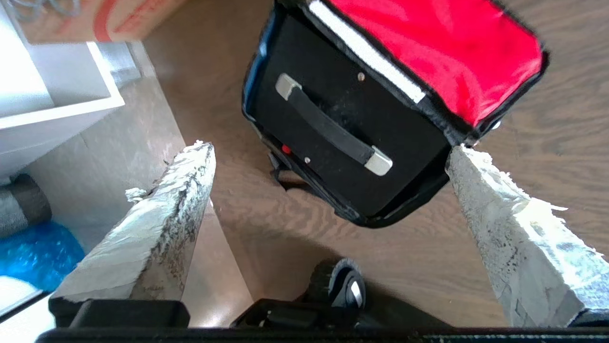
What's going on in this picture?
A gripper with two rough, pale fingers is held open over a brown wood-grain surface where a boxy bag lies, with part of a white shelf or cabinet and a cardboard box off to the left.
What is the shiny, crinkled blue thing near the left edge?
It looks like a piece of blue plastic, perhaps a bag.
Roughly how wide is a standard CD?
A standard CD is about 12 centimetres across.
What is the Euclidean distance between pixel [543, 185] and the point located at [342, 138] in inches?
About 12.2 inches.
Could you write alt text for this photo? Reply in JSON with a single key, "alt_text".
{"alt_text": "A red and black bag with a carry handle on a brown wood-look surface, seen between two worn gripper fingers."}
